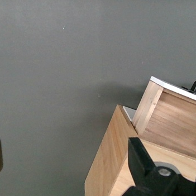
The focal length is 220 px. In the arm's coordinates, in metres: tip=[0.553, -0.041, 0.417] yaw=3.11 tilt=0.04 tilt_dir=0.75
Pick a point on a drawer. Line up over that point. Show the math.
Drawer: pixel (189, 121)
Going straight down, the gripper lands at: (80, 74)
Error right in the image ≈ 0.237 m
Error up in the image ≈ -0.091 m
Image right, in the arm's axes = (cos(yaw), sin(yaw)) = (cos(3.11), sin(3.11)) = (-1.000, 0.032)
Image up, in the arm's axes = (-sin(yaw), cos(yaw)) = (-0.032, -1.000)
Move = error right × image right + error up × image up = 0.237 × (-1.000, 0.032) + (-0.091) × (-0.032, -1.000) = (-0.234, 0.099) m
New position = tip + move = (0.553, -0.041) + (-0.234, 0.099) = (0.319, 0.058) m
Length of the move = √((-0.234)² + 0.099²) = 0.254 m
Lined up to begin with (within 0.02 m)? 0.254 ≥ 0.02, so no
